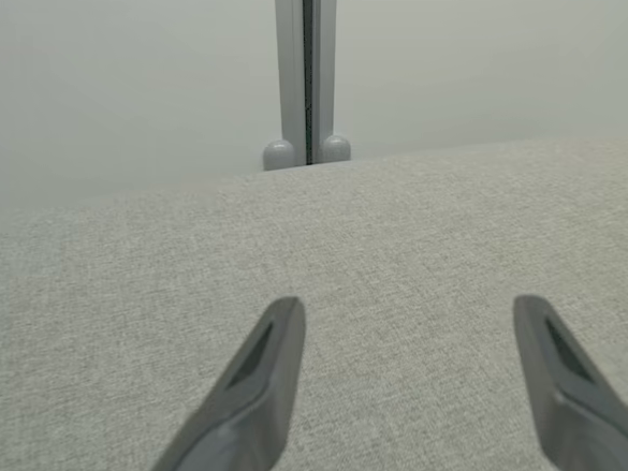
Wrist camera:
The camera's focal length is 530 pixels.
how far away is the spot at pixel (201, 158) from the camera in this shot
0.67 meters
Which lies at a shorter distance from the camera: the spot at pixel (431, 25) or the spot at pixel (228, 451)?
the spot at pixel (228, 451)
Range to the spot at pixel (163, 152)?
0.65 meters
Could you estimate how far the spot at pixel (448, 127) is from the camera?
0.74 meters
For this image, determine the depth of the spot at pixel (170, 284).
0.25 meters
